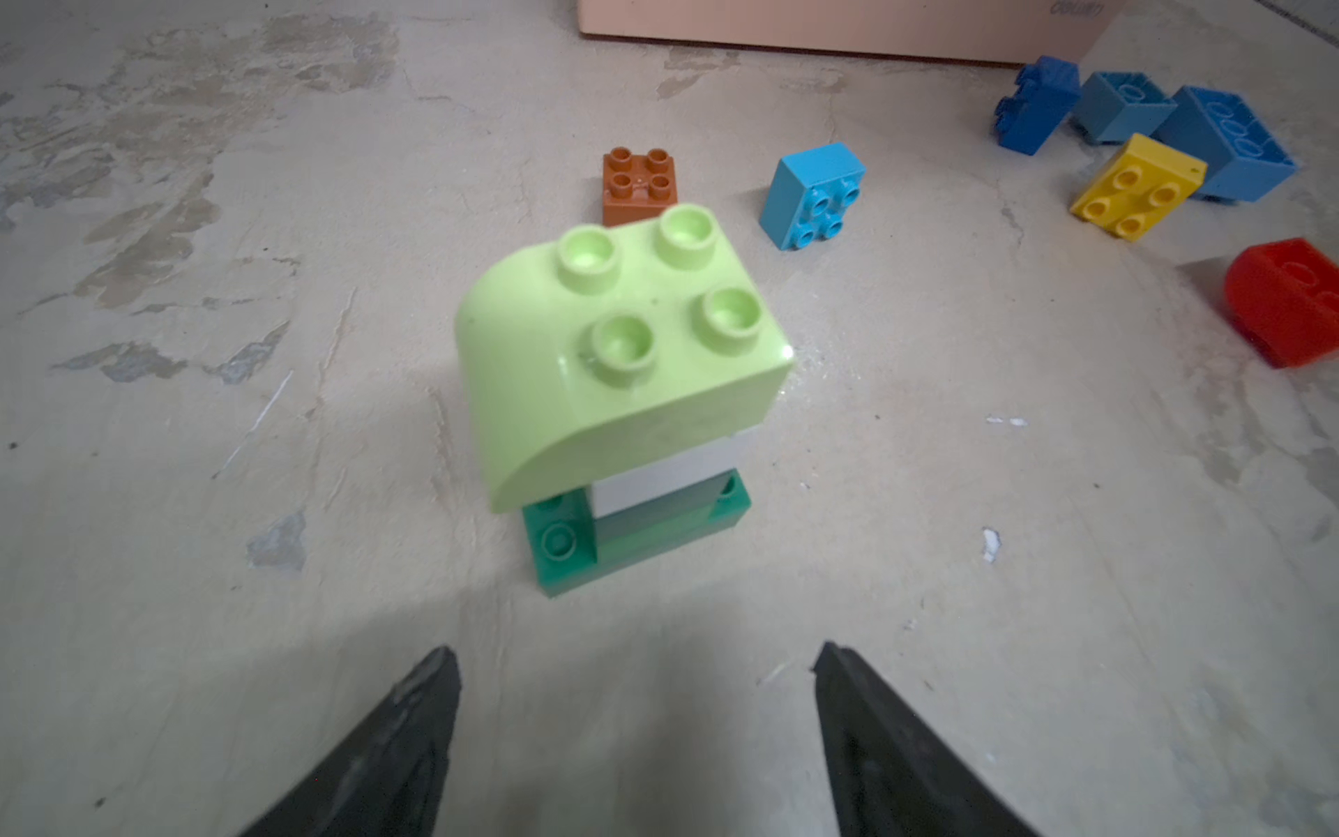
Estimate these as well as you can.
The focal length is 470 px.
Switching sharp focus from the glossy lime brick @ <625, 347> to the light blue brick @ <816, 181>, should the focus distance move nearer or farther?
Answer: Farther.
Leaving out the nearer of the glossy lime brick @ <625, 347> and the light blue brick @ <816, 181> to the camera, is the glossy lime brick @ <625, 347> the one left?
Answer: No.
